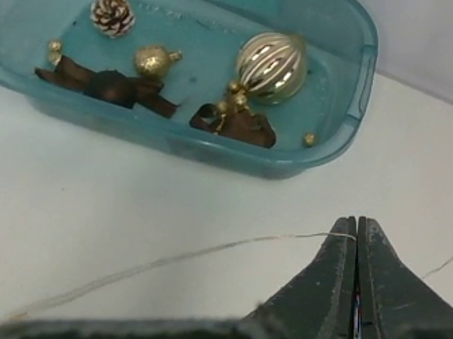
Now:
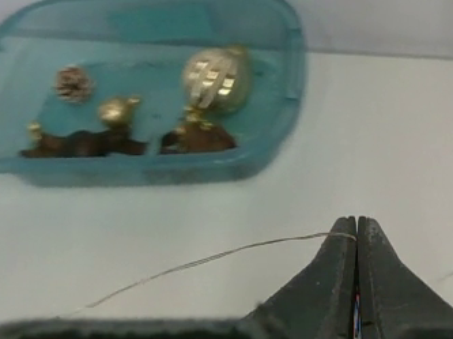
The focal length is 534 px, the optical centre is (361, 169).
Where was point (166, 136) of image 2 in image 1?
[202, 107]
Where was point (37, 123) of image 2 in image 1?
[59, 42]
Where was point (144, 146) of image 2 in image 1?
[174, 109]
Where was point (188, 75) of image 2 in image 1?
[249, 55]
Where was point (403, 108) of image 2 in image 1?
[443, 156]
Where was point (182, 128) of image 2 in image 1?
[223, 105]
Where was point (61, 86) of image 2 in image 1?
[102, 14]
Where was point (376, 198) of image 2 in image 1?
[399, 241]
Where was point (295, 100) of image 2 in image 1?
[357, 120]
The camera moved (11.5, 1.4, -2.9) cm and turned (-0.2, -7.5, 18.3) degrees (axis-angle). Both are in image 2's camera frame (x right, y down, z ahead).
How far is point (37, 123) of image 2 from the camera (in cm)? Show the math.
In image 1: (59, 42)
Lens distortion: small
With the camera's turn undone = (59, 42) rotated by (0.2, 7.5, -18.3) degrees = (122, 133)
Parallax in x = 122 - 37 = 85 px
Pixels from centre = 122 - 361 = -239 px
Depth = (focal length × move right - pixels from centre × move ahead) / parallax = (534 × 11.5 - (-239) × (-2.9)) / 85 = (6141 - 693.1) / 85 = 5447.9 / 85 = 64.1 cm
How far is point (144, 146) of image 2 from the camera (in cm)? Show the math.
In image 1: (174, 109)
Lens distortion: small
With the camera's turn undone = (174, 109) rotated by (0.2, 7.5, -18.3) degrees = (239, 158)
Parallax in x = 239 - 144 = 95 px
Pixels from centre = 239 - 361 = -122 px
Depth = (focal length × move right - pixels from centre × move ahead) / parallax = (534 × 11.5 - (-122) × (-2.9)) / 95 = (6141 - 353.8) / 95 = 5787.2 / 95 = 60.9 cm
